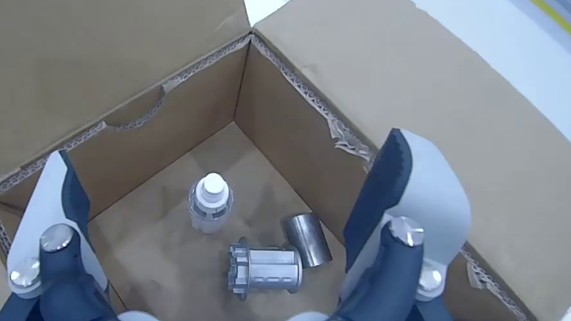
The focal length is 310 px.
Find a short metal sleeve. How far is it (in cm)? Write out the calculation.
Location: (308, 237)
Edge pixels: (291, 245), (324, 234)
Size in pixels = sqrt((324 - 291)^2 + (245 - 234)^2) = 35 px
Physical size ≈ 3.6 cm
Depth = focal length * physical size / size in pixels = 310 * 3.6 / 35 = 31.9 cm
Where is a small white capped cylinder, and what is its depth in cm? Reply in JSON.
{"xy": [209, 205], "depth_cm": 24.4}
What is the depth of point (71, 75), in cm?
19.7
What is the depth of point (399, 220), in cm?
7.5
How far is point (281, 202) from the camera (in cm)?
36.7
